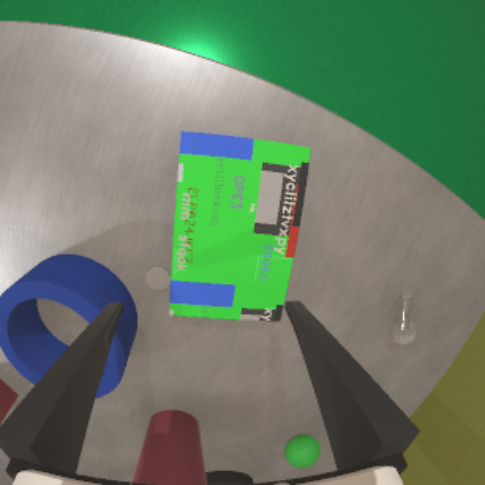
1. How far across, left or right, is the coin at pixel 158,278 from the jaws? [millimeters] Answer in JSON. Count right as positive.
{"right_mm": -32}
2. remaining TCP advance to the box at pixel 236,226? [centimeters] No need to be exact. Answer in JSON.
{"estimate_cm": 3}
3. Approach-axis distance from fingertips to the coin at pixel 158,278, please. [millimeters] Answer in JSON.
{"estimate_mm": 49}
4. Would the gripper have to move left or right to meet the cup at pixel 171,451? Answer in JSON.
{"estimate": "left"}
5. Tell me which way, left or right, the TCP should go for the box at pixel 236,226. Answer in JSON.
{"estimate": "right"}
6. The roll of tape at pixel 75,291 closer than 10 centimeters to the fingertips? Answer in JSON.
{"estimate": true}
